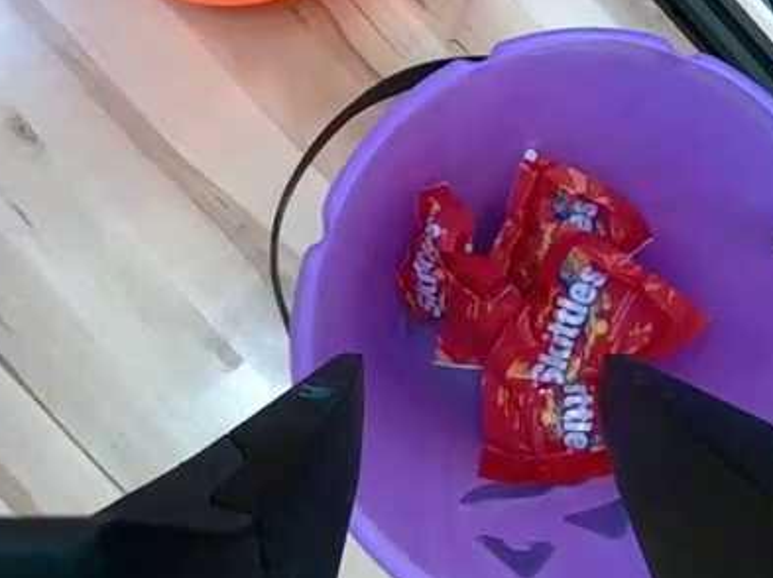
If the purple bucket @ <648, 115> were shoved to the left across the picture, would it head toward the middle or the edge?
Answer:
the middle
Which image half, right or left, should the arm drop a lid in so it shares a side with the part of the purple bucket @ <648, 115>?
Answer:
right
